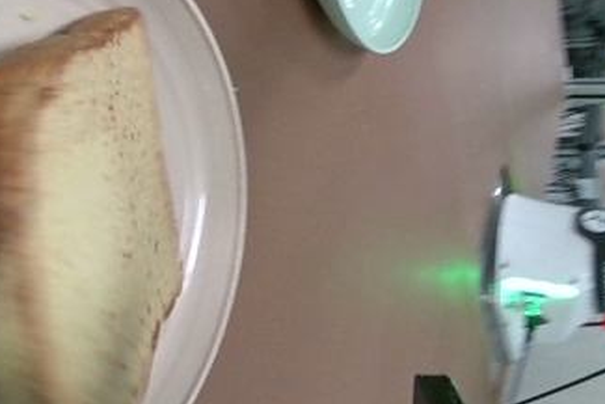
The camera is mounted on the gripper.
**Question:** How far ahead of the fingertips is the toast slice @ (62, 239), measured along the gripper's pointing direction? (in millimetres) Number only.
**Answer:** 22

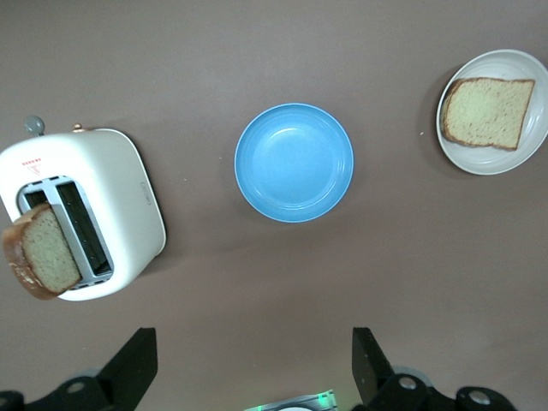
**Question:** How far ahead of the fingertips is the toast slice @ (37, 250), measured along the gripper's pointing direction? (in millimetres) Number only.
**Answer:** 220

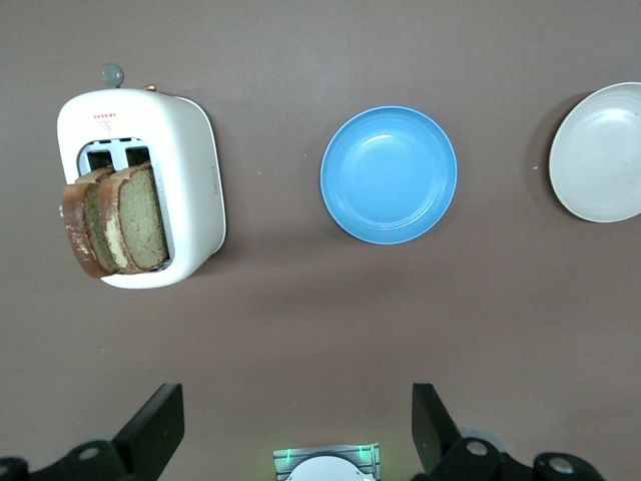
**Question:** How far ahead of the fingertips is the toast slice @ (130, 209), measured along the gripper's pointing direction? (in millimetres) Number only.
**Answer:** 233

